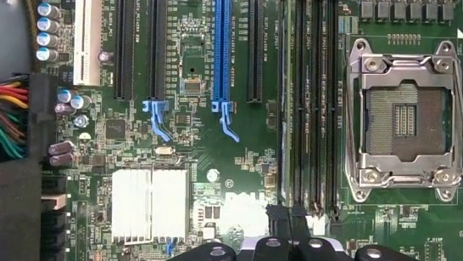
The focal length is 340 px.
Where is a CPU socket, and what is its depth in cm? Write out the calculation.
Pixel: (408, 134)
Endpoints: (409, 187), (411, 55)
Apparent span = √((411 - 409)² + (187 - 55)²) = 132 px
Physical span ≈ 8.2 cm
Distance = focal length × physical span / apparent span = 340 × 8.2 / 132 = 21.1 cm
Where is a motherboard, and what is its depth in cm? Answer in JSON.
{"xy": [323, 49], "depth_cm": 21.1}
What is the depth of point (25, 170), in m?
0.172
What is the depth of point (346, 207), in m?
0.210
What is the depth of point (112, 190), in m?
0.196
